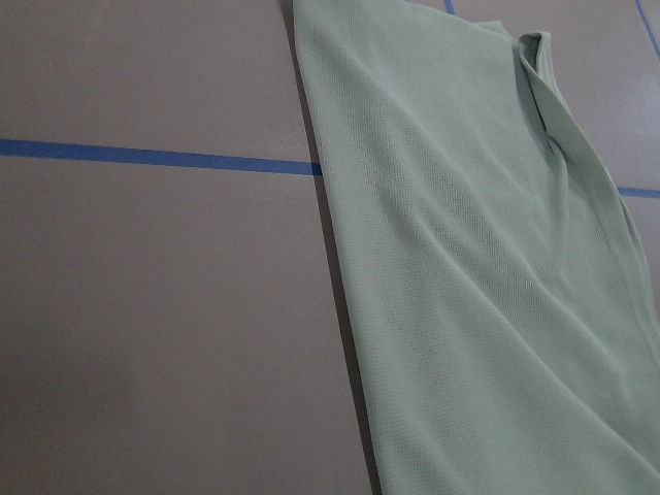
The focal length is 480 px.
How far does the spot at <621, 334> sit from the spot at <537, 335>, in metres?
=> 0.107 m
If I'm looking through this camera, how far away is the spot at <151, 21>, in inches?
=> 12.9 in
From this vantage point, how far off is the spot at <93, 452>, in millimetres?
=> 233 mm
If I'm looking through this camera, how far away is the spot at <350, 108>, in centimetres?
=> 37.6 cm
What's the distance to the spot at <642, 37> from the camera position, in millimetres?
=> 668 mm
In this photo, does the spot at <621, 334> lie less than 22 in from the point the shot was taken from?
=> yep
